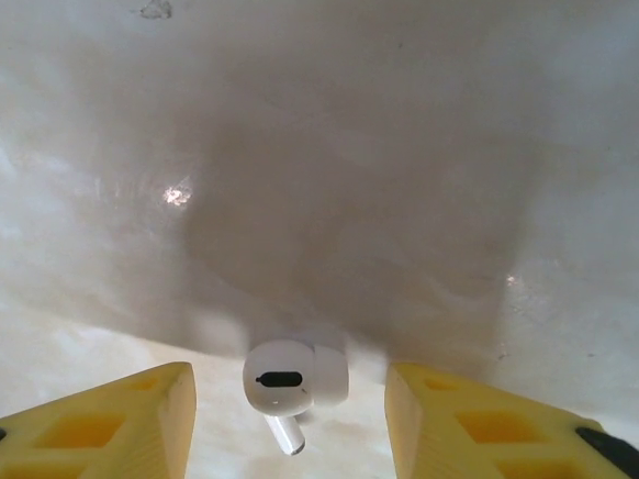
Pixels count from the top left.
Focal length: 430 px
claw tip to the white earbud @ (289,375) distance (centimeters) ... 0.7
